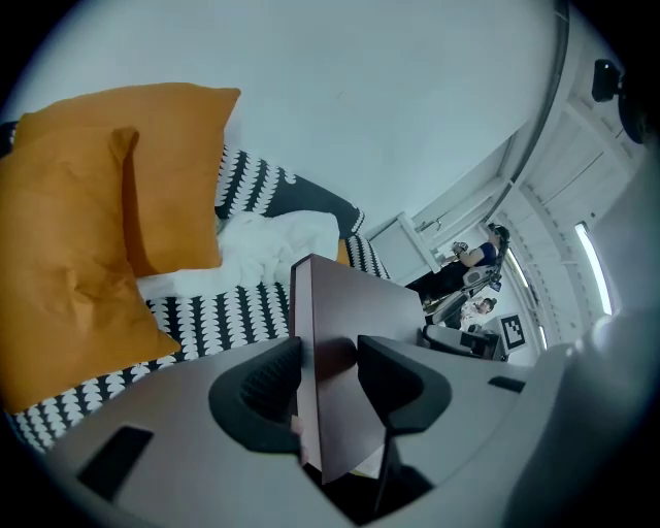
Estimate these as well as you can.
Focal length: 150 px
Operator: At which pixel can you see the book, and how far away, in centimeters?
Robot: x=351, y=315, 12.1 cm
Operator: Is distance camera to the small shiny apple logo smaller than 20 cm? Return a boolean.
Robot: not in this picture
